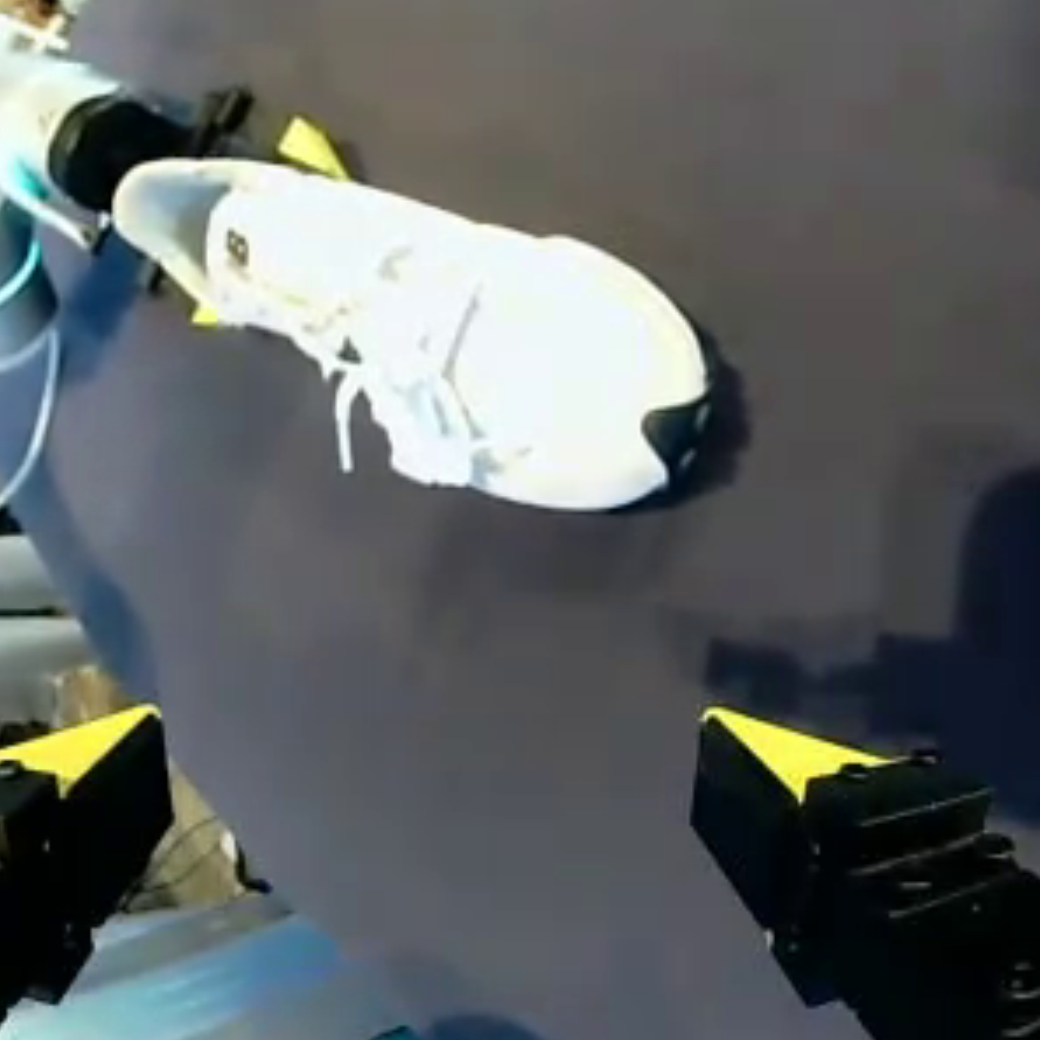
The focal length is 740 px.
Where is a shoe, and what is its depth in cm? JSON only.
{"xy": [530, 372], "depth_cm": 23.9}
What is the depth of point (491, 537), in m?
0.325
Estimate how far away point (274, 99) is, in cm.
45.5
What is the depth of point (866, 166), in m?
0.229
